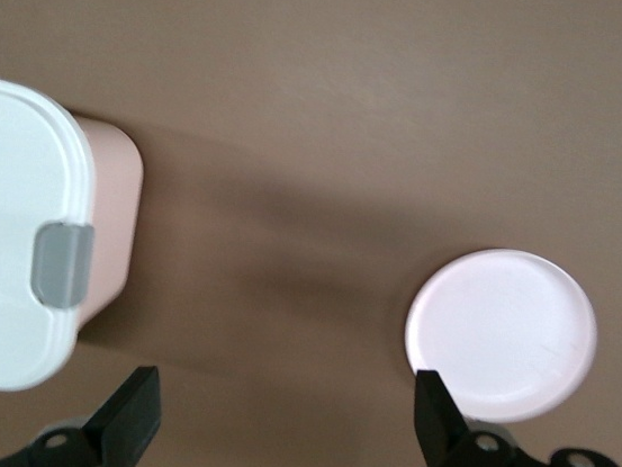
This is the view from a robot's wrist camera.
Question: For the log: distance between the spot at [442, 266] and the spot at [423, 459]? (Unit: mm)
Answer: 230

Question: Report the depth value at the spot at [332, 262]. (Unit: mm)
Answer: 463

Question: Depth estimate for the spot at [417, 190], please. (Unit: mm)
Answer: 439

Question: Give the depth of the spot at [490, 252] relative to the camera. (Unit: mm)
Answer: 434

